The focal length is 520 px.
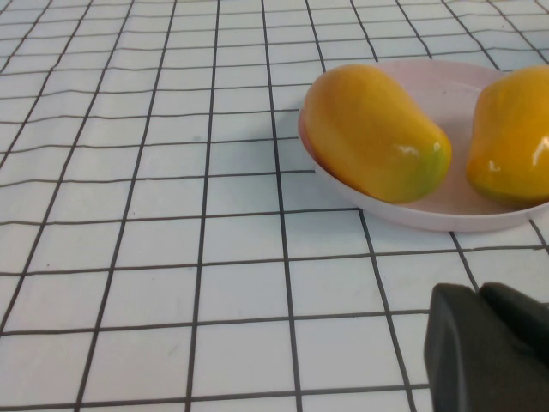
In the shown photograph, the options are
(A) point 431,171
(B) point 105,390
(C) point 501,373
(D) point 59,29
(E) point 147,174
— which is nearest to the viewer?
(C) point 501,373

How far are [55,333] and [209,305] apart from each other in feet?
0.250

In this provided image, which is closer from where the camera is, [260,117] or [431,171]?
[431,171]

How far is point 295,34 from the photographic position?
49.8 centimetres

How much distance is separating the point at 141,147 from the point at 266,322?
0.581 ft

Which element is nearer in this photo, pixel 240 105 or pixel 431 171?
pixel 431 171

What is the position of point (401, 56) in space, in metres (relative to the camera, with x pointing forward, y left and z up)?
(0.456, -0.114, 0.137)

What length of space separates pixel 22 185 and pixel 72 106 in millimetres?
98

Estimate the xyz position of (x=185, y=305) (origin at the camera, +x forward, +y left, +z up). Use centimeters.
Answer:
(26.7, 4.4, -4.7)

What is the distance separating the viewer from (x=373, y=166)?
284 millimetres

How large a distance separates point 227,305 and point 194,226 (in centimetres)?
6.4

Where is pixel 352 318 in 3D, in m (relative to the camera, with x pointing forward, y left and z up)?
(0.257, -0.040, -0.052)

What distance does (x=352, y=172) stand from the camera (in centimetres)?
29.6

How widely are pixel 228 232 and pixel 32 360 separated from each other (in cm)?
12.0

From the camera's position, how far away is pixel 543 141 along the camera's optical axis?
0.915ft

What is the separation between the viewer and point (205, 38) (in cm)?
50.0

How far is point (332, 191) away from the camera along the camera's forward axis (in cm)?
32.7

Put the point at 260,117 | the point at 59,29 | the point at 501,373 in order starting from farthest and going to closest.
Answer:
the point at 59,29 → the point at 260,117 → the point at 501,373

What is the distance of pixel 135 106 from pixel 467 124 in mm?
252

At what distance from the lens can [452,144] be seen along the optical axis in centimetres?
35.5

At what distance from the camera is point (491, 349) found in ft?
0.273

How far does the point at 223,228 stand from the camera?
307mm
